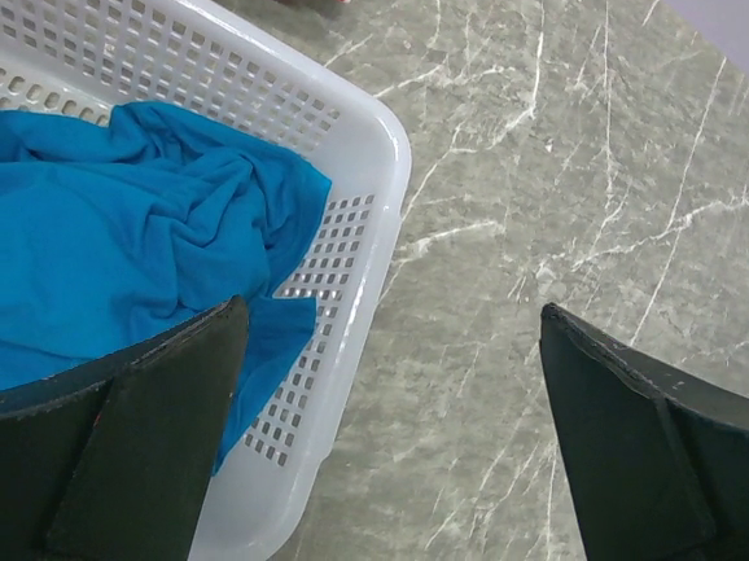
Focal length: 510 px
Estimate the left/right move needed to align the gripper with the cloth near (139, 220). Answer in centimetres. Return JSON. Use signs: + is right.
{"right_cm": -13.5}

